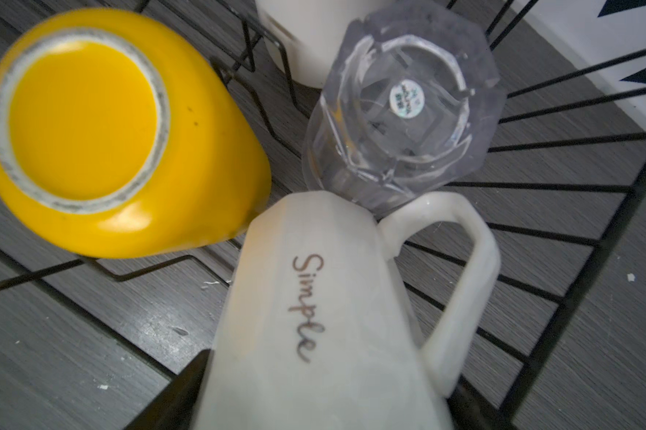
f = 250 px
Question: Estimate the camera's range to the yellow mug at <96, 129>. Give it in metres.
Answer: ~0.068 m.

Question: how much sideways and how much vertical for the gripper to target the cream faceted mug at <317, 323>
Give it in metres.
Answer: 0.001 m to the left and 0.038 m up.

Question: Align with the yellow mug at <96, 129>: left or right?
Answer: Left.

